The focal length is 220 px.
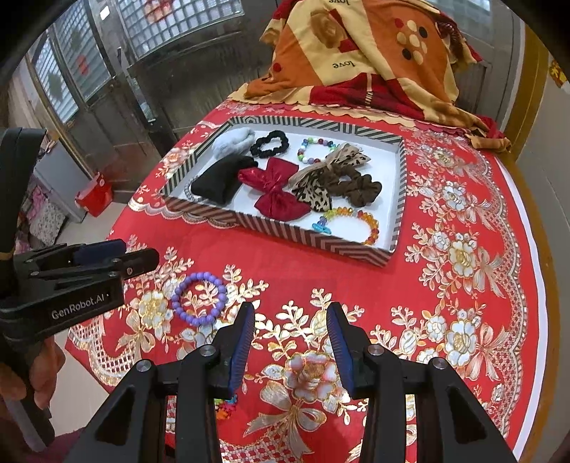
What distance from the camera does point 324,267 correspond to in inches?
9.30

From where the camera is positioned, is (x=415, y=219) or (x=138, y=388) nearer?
(x=138, y=388)

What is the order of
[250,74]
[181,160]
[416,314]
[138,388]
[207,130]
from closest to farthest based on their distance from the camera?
[138,388] < [416,314] < [181,160] < [207,130] < [250,74]

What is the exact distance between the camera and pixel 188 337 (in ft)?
0.70

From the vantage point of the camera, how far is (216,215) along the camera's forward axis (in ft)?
0.88

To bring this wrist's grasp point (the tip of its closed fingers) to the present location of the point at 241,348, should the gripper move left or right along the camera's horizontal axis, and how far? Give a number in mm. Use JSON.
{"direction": "left", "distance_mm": 21}

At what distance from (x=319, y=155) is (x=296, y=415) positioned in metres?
0.35

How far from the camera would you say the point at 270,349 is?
0.659 ft

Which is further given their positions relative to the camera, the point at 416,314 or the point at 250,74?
the point at 250,74

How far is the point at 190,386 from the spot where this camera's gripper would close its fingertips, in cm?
7.9

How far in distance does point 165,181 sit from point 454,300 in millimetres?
497

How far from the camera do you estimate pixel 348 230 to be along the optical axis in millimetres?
251

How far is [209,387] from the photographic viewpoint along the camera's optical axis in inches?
2.43

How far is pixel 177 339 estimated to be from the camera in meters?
0.21

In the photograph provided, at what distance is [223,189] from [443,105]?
52.4 cm

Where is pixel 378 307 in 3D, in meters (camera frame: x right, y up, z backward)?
(0.094, -0.056, -0.207)

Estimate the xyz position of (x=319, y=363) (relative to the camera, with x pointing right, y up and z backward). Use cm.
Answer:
(3.1, -10.5, -18.9)

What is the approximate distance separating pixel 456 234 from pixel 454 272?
61mm

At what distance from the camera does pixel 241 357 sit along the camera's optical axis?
84 mm

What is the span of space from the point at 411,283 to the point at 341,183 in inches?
5.96

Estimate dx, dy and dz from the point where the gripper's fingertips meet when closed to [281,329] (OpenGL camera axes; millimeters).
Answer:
(-7, -40, -81)

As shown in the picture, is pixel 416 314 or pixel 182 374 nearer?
pixel 182 374

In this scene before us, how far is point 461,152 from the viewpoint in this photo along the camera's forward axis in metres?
0.31

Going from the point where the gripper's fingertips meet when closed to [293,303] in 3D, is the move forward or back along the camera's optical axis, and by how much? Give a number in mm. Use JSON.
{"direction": "forward", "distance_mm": 92}

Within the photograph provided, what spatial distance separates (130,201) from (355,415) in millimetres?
473

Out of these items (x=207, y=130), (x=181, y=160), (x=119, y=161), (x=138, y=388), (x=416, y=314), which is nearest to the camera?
(x=138, y=388)

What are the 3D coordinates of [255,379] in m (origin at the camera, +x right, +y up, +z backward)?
(-0.030, -0.123, -0.187)
